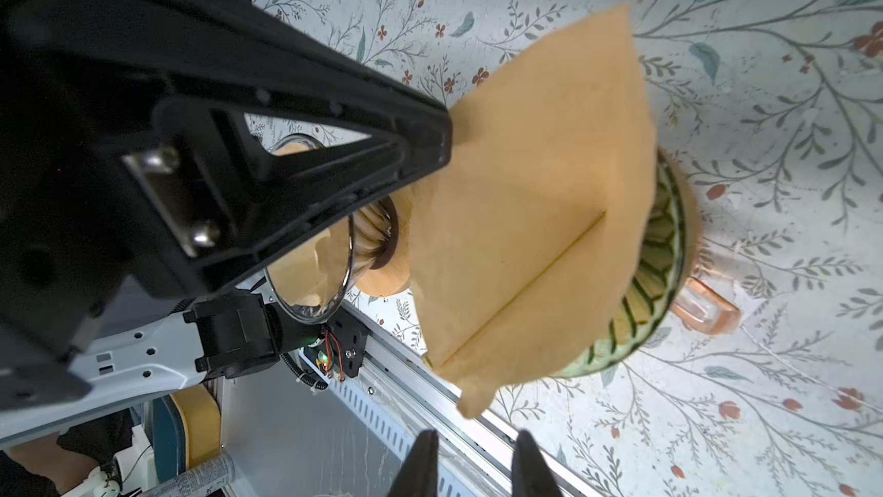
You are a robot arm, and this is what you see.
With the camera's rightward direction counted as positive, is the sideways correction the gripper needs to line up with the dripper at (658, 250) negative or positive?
positive
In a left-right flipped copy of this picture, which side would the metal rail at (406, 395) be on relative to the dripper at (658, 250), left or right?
right
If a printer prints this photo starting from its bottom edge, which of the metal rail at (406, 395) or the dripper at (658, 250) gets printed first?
the metal rail
